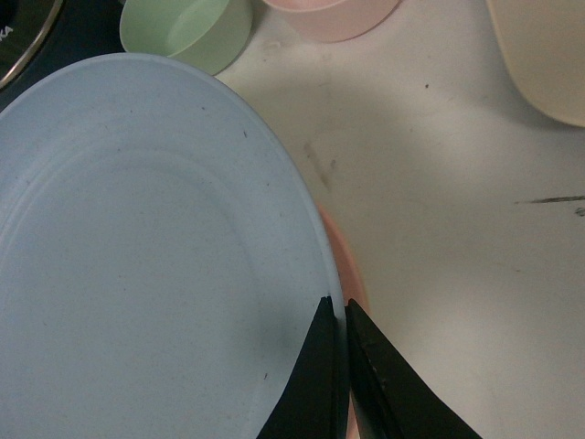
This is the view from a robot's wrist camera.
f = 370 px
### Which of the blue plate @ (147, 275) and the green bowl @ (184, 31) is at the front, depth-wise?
blue plate

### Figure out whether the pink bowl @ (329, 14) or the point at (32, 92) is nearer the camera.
point at (32, 92)

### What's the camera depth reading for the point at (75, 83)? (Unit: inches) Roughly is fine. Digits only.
6

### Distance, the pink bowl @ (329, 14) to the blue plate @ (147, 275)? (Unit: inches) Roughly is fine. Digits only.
8

